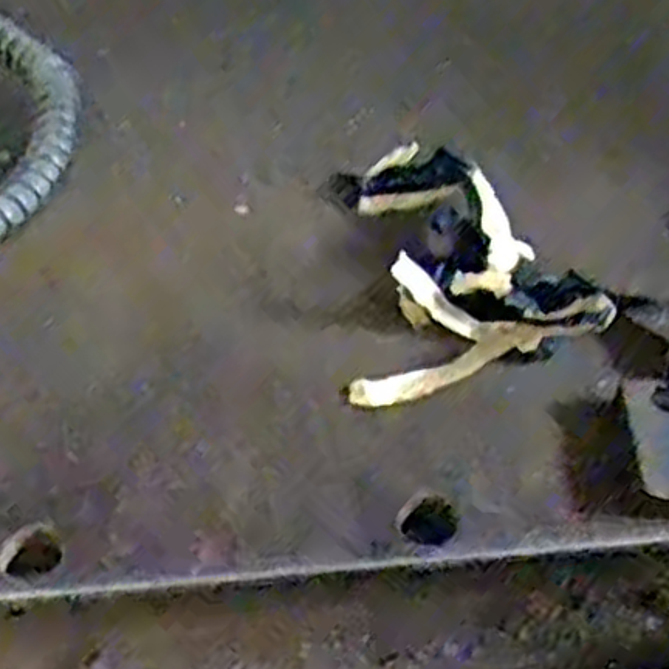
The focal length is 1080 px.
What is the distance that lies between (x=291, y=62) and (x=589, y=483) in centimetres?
32.2

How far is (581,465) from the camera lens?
1.450 feet

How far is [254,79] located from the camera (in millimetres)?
661

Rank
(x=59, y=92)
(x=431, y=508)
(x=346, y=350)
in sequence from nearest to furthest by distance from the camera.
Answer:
(x=431, y=508) < (x=346, y=350) < (x=59, y=92)

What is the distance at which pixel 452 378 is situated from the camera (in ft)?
1.51

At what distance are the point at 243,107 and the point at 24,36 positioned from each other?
0.442ft

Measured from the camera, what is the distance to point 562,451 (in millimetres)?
444

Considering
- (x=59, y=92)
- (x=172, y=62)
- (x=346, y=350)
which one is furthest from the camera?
(x=172, y=62)

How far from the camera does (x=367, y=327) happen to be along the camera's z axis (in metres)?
0.49

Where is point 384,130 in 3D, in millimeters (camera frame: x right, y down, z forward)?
(28, -112, 602)

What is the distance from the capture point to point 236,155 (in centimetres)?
69.7

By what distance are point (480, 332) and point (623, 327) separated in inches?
2.48

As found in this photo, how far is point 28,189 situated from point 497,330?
23.5 centimetres

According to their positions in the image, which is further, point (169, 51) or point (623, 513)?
point (169, 51)

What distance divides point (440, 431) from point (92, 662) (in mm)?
189

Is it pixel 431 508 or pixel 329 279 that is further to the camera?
pixel 329 279

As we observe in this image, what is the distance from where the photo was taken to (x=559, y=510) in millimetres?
434

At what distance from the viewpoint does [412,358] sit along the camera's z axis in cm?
48.2

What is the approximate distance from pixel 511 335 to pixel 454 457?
0.06 metres

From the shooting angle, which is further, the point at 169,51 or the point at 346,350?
the point at 169,51

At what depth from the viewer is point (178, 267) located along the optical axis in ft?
1.63

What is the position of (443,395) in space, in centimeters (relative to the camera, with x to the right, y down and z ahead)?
(4.6, 2.6, 45.7)

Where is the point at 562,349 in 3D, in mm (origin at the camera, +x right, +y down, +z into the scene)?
(97, 6, 457)
